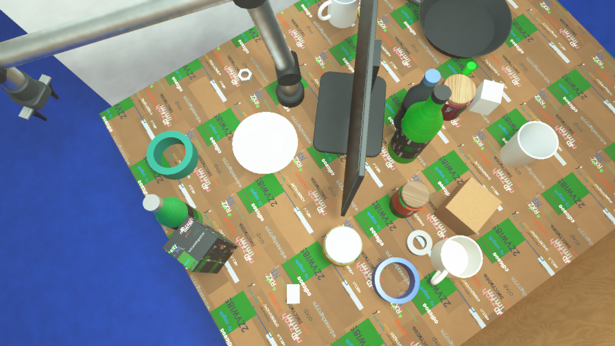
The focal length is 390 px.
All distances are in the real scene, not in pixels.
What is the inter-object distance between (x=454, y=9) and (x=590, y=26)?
1.47 m

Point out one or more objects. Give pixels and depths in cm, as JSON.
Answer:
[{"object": "block", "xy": [293, 294], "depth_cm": 85.4}, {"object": "jar", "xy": [342, 246], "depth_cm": 78.6}, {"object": "bottle", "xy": [419, 126], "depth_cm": 75.5}]

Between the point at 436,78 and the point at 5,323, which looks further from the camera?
the point at 5,323

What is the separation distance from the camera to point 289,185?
0.94m

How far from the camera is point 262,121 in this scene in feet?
3.19

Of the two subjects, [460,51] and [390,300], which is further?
[460,51]

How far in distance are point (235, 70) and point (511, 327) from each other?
0.86 metres

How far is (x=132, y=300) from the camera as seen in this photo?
5.537 ft

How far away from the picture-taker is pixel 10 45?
0.63 metres

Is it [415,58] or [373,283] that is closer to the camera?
[373,283]

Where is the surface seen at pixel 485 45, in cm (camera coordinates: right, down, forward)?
(47.0, -33.6, 102.8)

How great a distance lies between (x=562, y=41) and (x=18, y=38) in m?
1.22

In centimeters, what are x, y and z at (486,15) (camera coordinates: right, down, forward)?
(48.3, -42.6, 105.3)

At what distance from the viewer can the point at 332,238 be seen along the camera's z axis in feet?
2.60

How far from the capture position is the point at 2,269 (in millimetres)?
1729

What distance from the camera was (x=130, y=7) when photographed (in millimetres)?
609

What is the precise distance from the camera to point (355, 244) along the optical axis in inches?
30.99

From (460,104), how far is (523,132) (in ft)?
0.53
